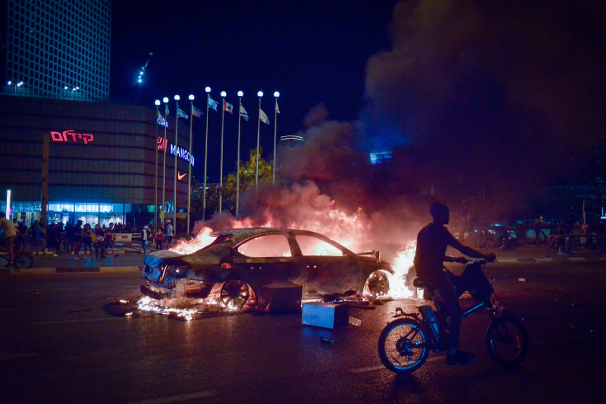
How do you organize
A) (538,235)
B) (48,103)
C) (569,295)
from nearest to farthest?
(569,295) → (538,235) → (48,103)

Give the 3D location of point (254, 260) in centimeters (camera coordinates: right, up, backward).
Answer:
(-83, -99, -877)

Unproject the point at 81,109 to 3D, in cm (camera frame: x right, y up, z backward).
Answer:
(-2625, 1096, -6084)

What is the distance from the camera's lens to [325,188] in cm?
1606

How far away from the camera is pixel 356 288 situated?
9.69 m

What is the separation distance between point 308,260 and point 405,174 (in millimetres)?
8346

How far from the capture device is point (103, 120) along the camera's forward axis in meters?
62.0

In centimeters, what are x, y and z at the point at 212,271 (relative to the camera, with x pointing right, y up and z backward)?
(-147, -113, -834)

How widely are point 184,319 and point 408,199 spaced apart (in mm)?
9845

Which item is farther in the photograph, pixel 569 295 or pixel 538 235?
pixel 538 235

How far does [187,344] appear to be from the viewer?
250 inches

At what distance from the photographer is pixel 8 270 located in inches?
579

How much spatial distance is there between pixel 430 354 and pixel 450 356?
0.91 m

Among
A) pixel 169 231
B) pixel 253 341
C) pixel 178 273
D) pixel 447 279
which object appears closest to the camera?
pixel 447 279

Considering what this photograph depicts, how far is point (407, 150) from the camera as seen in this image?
17.2 m

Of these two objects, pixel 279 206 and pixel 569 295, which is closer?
pixel 569 295

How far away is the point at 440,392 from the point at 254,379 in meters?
1.76

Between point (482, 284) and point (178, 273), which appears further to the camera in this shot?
point (178, 273)

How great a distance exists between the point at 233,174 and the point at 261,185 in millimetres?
30544

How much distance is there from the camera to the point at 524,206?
77438mm

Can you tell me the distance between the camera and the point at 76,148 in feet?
201

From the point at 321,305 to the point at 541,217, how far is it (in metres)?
71.7

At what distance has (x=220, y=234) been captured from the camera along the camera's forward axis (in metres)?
9.48
